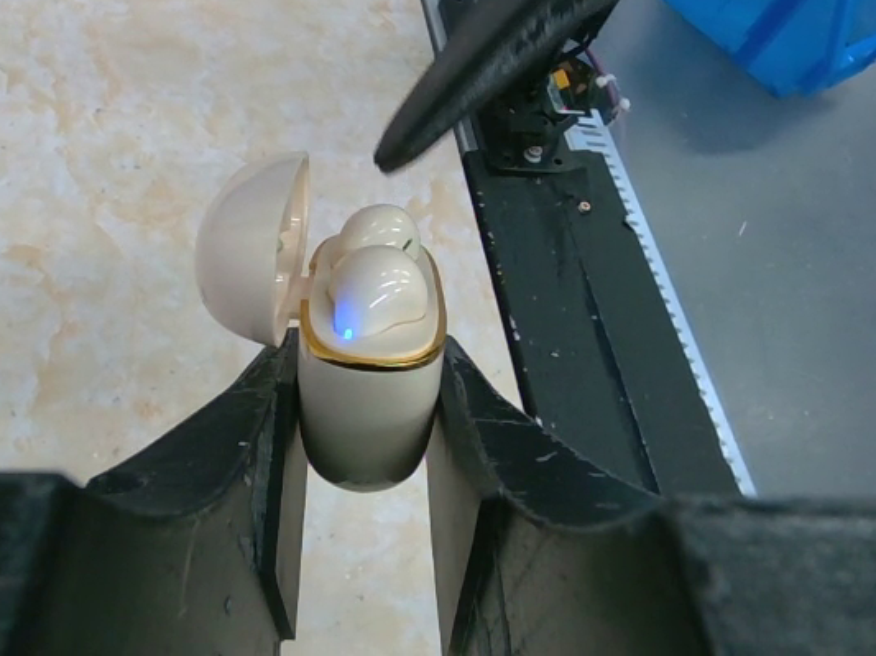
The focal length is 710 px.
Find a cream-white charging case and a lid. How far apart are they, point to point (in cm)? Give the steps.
Cream-white charging case: at (370, 375), depth ≈ 9.9 cm
Lid: at (253, 232), depth ≈ 10.5 cm
Difference in the image plane ≈ 2.6 cm
Depth difference = 10.5 − 9.9 = 0.6 cm
Straight-line distance = √(difference in the image plane² + depth difference²) = √(2.6² + 0.6²) = 2.7 cm
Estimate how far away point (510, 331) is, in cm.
43.9
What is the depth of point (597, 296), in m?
0.463
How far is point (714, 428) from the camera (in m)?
0.426
